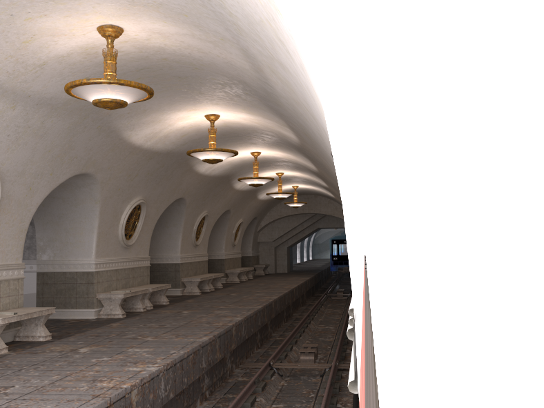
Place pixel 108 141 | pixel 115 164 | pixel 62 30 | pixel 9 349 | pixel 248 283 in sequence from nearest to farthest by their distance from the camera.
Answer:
pixel 62 30 → pixel 9 349 → pixel 108 141 → pixel 115 164 → pixel 248 283

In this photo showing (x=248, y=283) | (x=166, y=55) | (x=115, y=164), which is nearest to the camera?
(x=166, y=55)

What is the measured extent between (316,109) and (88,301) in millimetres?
9515

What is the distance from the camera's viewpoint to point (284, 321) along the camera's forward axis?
19.6 m

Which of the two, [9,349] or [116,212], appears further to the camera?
[116,212]

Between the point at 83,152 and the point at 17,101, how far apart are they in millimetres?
2609

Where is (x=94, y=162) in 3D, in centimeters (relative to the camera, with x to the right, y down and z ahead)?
(-329, -77, 1144)

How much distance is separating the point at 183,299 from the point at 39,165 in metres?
7.93

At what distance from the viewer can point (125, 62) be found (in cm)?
844

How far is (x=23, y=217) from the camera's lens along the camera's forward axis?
10.1 meters

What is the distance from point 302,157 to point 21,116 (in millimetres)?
8147

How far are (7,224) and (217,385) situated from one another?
4.44m

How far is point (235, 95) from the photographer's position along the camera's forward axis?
9.96m

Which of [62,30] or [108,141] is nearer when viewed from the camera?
[62,30]

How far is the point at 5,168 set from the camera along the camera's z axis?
9.09 m

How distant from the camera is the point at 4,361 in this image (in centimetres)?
801

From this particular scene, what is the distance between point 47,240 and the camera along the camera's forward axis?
13045 millimetres

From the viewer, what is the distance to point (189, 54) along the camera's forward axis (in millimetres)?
7962

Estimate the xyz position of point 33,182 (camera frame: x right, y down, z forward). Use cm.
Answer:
(-386, -35, 997)

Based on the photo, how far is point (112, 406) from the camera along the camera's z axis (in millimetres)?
6008

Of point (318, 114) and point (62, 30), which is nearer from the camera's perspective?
point (318, 114)

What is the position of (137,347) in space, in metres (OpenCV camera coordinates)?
(-1.96, 2.08, 8.93)

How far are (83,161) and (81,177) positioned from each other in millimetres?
853
